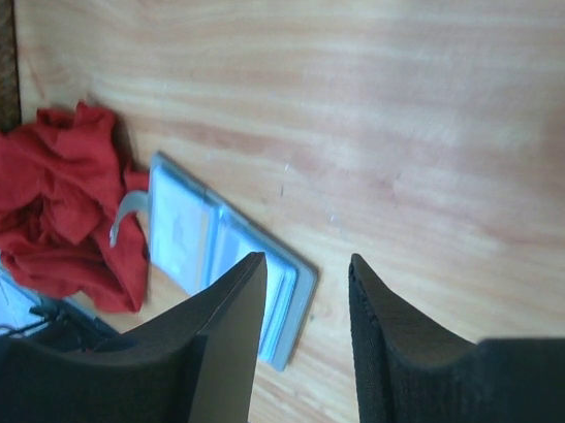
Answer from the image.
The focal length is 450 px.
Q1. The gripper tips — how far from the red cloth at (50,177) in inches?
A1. 12.8 in

